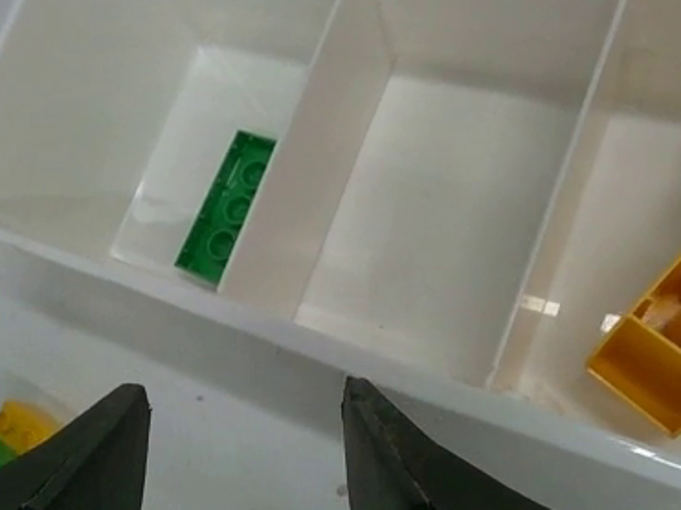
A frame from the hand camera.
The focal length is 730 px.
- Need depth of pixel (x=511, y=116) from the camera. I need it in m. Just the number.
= 0.284
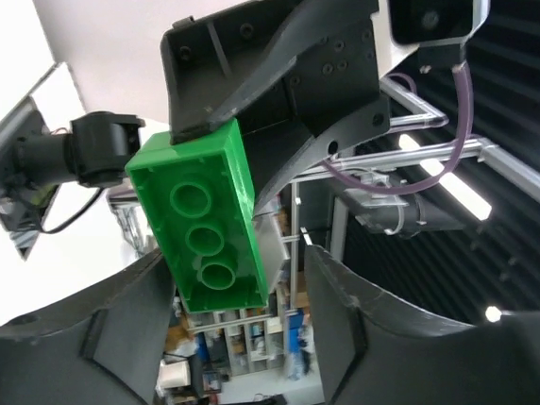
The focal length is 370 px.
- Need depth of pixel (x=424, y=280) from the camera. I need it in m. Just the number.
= 4.413
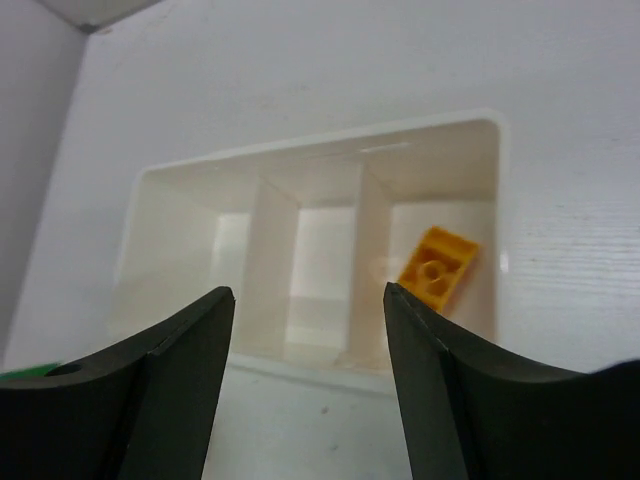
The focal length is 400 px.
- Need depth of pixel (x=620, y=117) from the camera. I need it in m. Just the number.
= 0.251
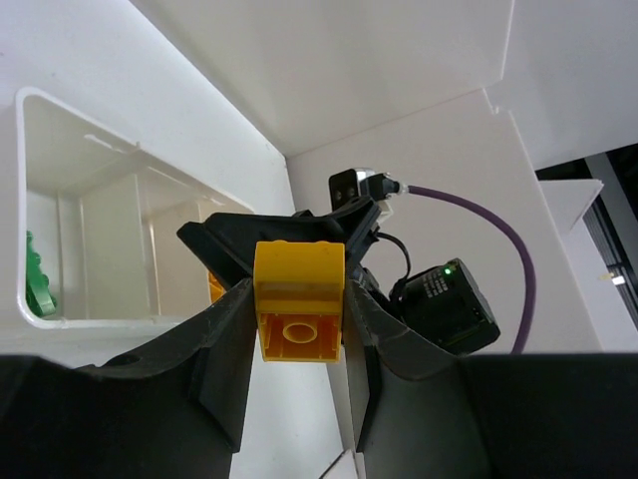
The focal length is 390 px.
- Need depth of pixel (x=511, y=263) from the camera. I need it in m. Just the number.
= 0.819
